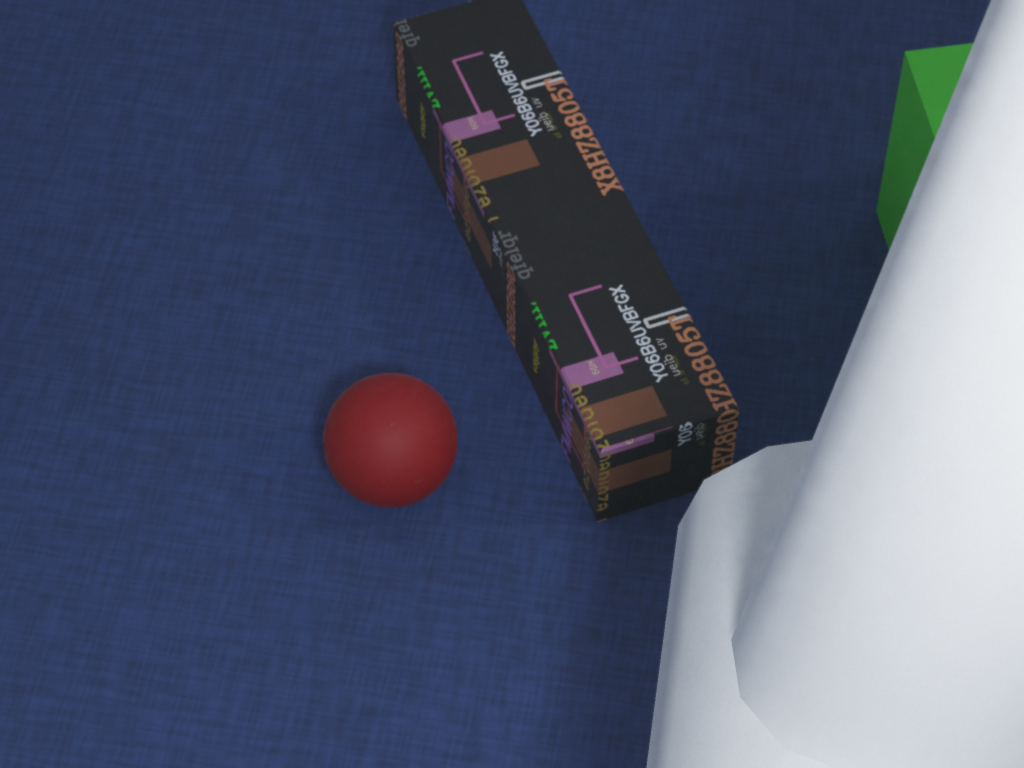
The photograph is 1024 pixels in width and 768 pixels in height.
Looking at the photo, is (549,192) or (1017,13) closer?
(1017,13)

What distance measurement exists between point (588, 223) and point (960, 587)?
37.0cm

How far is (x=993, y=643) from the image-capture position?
43.9 centimetres

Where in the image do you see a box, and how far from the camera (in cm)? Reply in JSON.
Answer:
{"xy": [563, 257], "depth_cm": 77.7}

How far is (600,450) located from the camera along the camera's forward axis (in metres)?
0.74

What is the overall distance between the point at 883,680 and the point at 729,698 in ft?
0.19

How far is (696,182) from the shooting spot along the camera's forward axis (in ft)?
2.77

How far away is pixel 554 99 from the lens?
0.81 m

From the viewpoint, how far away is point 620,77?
0.87 m

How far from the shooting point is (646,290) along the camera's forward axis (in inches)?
30.30

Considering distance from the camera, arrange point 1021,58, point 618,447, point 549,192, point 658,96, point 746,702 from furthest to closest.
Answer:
1. point 658,96
2. point 549,192
3. point 618,447
4. point 746,702
5. point 1021,58

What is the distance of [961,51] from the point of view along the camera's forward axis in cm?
77.7

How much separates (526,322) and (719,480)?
0.762ft

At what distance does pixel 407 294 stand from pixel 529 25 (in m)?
0.10

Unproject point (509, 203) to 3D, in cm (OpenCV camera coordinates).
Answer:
(-0.1, -5.5, 79.0)

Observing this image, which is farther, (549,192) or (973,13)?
(973,13)

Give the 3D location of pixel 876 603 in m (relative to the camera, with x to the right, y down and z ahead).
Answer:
(0.063, 0.038, 0.446)

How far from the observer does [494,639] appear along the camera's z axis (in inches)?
29.24
